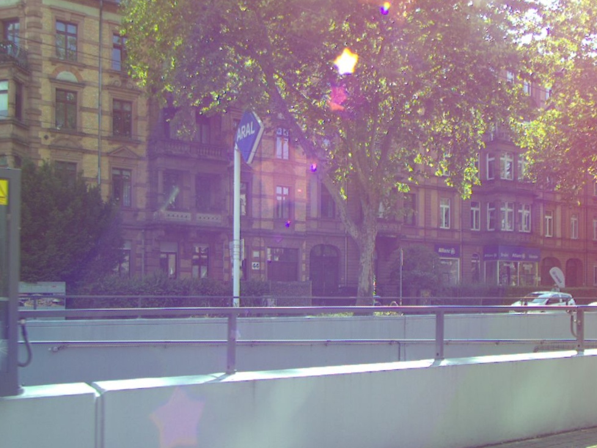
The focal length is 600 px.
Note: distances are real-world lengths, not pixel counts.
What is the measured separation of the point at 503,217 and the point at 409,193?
8.99 metres

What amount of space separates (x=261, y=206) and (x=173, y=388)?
989 inches

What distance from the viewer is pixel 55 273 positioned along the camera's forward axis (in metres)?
23.4

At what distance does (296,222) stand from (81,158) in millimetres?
13505

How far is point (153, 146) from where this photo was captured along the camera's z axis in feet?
104

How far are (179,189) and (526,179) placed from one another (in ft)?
95.0

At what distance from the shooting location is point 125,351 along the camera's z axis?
37.4ft

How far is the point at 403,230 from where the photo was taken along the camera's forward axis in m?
43.0

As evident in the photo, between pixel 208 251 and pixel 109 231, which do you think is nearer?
pixel 109 231

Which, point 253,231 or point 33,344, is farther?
point 253,231

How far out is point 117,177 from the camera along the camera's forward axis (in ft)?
105

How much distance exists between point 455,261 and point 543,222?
1145 cm

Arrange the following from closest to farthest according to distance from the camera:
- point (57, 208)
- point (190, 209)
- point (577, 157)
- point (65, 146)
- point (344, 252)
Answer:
point (57, 208) < point (65, 146) < point (190, 209) < point (577, 157) < point (344, 252)

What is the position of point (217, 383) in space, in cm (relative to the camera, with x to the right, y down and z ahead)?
(-172, 322, 1233)

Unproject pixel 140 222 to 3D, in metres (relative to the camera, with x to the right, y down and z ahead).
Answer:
(-8.53, -0.06, 31.98)

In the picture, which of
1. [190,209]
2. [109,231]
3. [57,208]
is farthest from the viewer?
[190,209]

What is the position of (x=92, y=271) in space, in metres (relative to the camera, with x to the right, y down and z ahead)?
(-8.71, 1.89, 24.81)

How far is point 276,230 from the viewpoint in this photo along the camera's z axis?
36.8 meters

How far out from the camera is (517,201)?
4838 cm

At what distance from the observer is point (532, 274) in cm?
4836

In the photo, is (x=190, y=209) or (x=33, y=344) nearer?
(x=33, y=344)

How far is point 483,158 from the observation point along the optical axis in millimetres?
47831

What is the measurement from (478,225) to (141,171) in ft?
87.3
